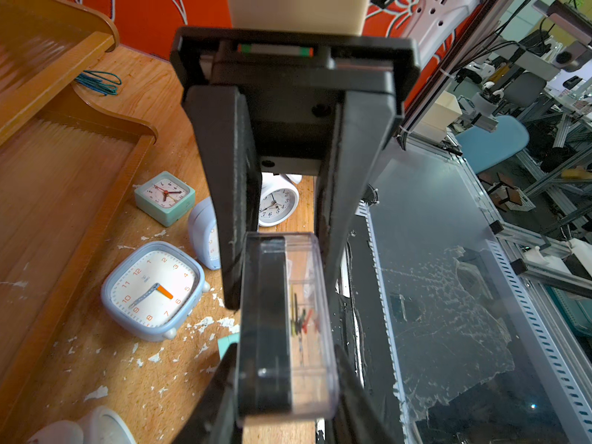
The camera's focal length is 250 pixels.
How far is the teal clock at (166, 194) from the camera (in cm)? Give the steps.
Physical span ≈ 6.5 cm
Edge pixels: (151, 216), (178, 178)
Span in the image = √((178 - 151)² + (216 - 178)²) = 47 px
Distance = focal length · physical span / span in the image = 250 · 6.5 / 47 = 34.6 cm
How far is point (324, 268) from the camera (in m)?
0.104
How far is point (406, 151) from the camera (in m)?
0.753
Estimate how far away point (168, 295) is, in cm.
28.3
